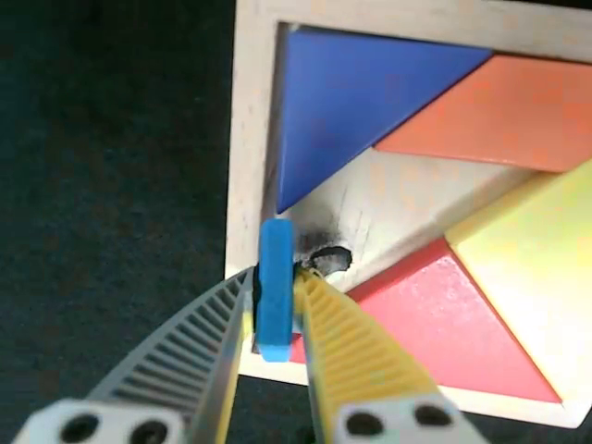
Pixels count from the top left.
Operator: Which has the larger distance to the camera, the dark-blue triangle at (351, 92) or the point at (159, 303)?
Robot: the point at (159, 303)
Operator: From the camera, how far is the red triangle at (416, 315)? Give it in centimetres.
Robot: 12.8 centimetres
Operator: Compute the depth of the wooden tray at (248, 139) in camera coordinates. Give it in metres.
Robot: 0.110 metres
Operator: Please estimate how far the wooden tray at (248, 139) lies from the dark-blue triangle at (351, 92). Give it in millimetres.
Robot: 29 millimetres
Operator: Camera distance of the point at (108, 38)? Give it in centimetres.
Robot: 11.0 centimetres
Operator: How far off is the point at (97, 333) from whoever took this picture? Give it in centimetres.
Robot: 15.5 centimetres
